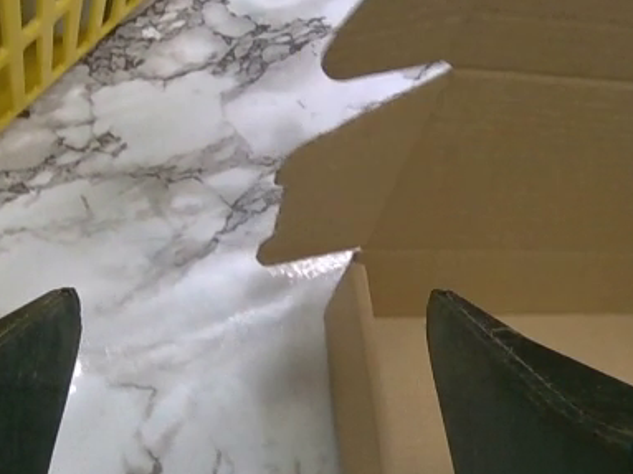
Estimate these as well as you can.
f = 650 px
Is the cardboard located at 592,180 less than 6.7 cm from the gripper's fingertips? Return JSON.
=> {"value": false}
